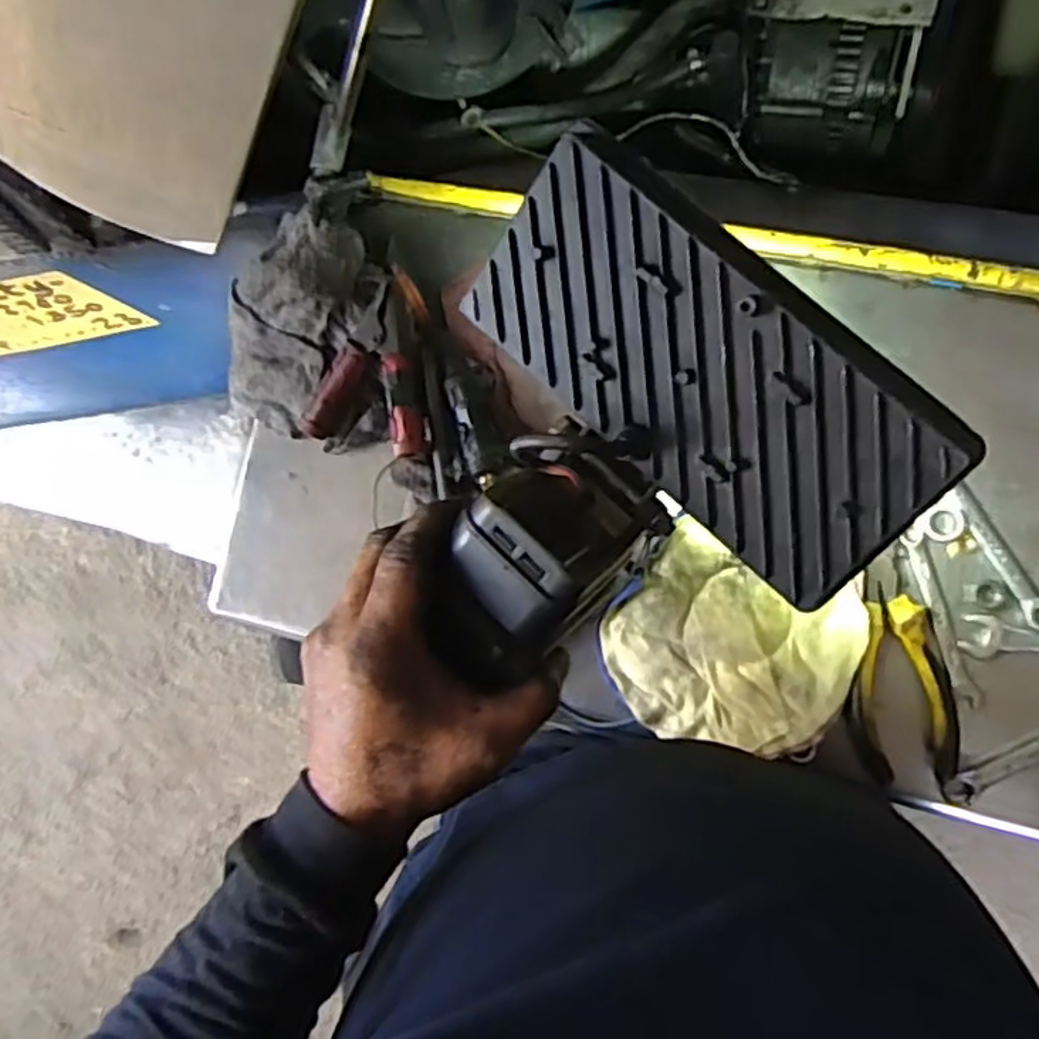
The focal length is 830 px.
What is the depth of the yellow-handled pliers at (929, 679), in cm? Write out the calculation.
Edges: (916, 600), (887, 787)
Physical span parallel to the image plane ≈ 11.2 cm
Span in the image = √((916 − 887)² + (787 − 600)²) = 189 px
Distance from the camera = focal length × physical span / span in the image = 830 × 11.2 / 189 = 49.2 cm
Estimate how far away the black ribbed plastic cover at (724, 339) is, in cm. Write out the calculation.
Edges: (520, 210), (906, 530)
Physical span parallel to the image plane ≈ 21.5 cm
Span in the image = √((906 − 520)² + (530 − 210)²) = 501 px
Distance from the camera = focal length × physical span / span in the image = 830 × 21.5 / 501 = 35.6 cm
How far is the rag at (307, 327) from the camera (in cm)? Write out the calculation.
Edges: (333, 205), (342, 448)
Physical span parallel to the image plane ≈ 16.9 cm
Span in the image = √((342 − 333)² + (448 − 205)²) = 243 px
Distance from the camera = focal length × physical span / span in the image = 830 × 16.9 / 243 = 57.7 cm
